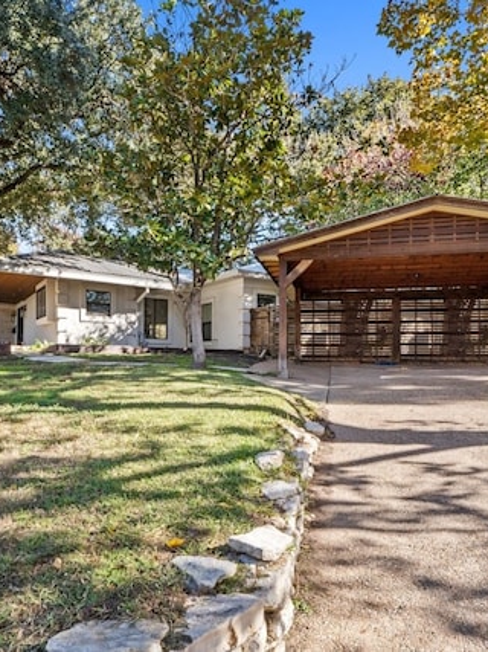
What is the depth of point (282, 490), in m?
3.014
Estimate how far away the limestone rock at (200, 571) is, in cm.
203.9
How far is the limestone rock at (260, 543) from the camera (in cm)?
229.1
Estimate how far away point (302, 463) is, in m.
3.786
